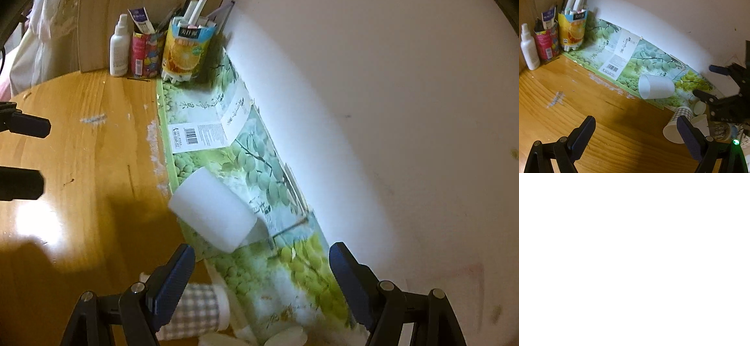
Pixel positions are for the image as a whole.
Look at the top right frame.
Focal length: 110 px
Which has the larger depth value, the green grape-print sheet at pixel <634, 60> or the white paper cup at pixel <656, 87>?
Options: the white paper cup | the green grape-print sheet
the green grape-print sheet
Give me a length estimate for the white paper cup at pixel <656, 87>.
Options: 31.8 cm | 18.0 cm | 10.2 cm
10.2 cm
Can I get the width of the white paper cup at pixel <656, 87>?
Options: 1.8 cm | 10.9 cm | 3.3 cm | 6.0 cm
6.0 cm
